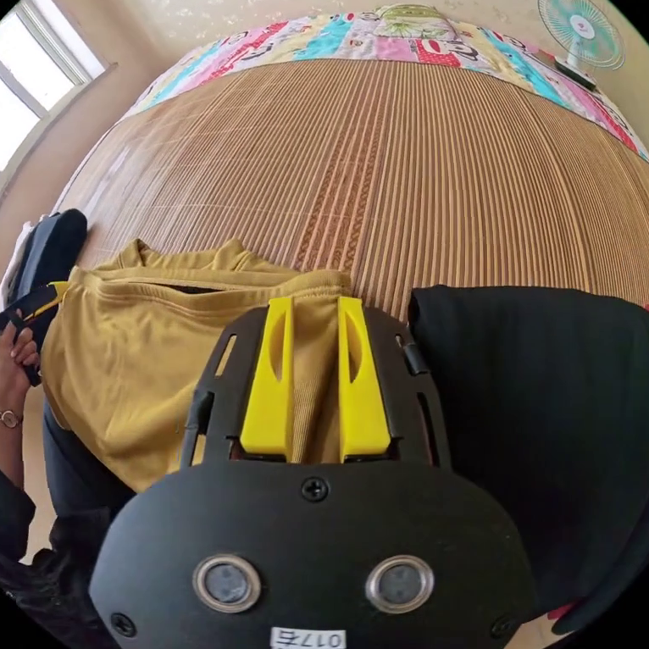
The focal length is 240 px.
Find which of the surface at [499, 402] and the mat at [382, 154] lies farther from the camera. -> I think the mat at [382, 154].
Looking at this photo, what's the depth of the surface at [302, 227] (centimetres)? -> The depth is 28.5 cm.
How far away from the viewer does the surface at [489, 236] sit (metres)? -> It's roughly 0.238 m from the lens.
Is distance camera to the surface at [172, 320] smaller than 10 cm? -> Nope
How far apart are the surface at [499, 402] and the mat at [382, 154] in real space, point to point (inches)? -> 13.5 in
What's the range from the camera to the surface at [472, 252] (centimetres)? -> Close to 23.8 cm.
